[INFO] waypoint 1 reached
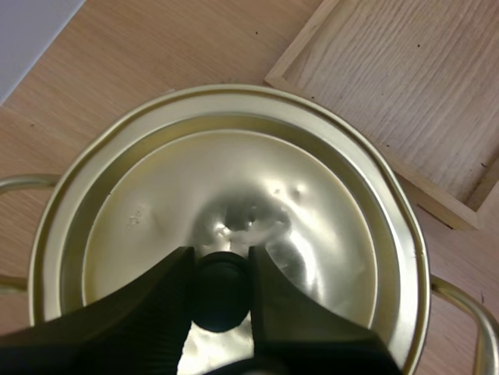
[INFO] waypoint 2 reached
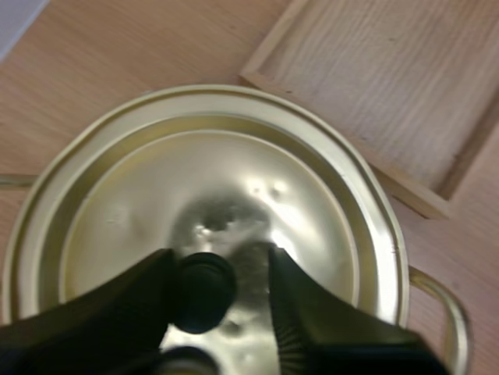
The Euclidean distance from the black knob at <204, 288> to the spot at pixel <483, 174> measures 21.2cm.
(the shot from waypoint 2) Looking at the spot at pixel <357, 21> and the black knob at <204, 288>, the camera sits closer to the black knob at <204, 288>.
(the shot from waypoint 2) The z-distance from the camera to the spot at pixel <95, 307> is 7.5cm.
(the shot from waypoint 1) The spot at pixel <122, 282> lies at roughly 14.1cm from the camera.
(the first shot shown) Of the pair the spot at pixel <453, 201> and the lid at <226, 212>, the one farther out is the spot at pixel <453, 201>.
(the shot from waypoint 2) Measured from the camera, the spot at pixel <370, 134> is 20.6cm away.
